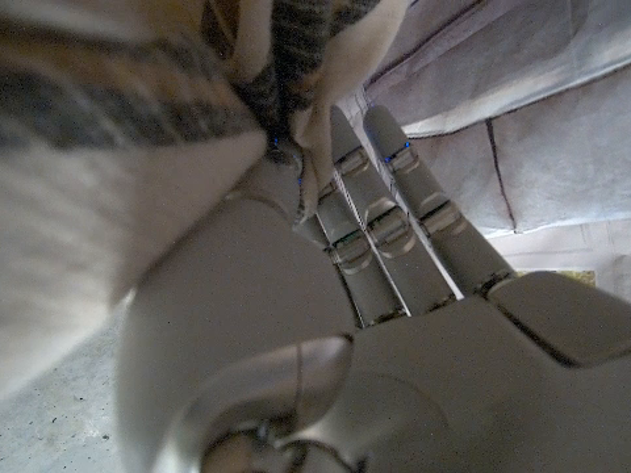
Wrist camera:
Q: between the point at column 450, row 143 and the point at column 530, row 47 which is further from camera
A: The point at column 450, row 143
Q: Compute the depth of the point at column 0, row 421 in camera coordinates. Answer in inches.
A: 21.0 inches
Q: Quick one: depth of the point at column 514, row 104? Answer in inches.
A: 12.3 inches
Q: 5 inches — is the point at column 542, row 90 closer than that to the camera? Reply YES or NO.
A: NO
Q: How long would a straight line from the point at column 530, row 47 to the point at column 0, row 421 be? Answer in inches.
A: 36.0 inches
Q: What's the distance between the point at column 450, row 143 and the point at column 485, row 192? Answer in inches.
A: 3.2 inches
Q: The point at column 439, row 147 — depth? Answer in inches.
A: 16.5 inches
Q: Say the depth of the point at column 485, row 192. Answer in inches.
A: 14.4 inches
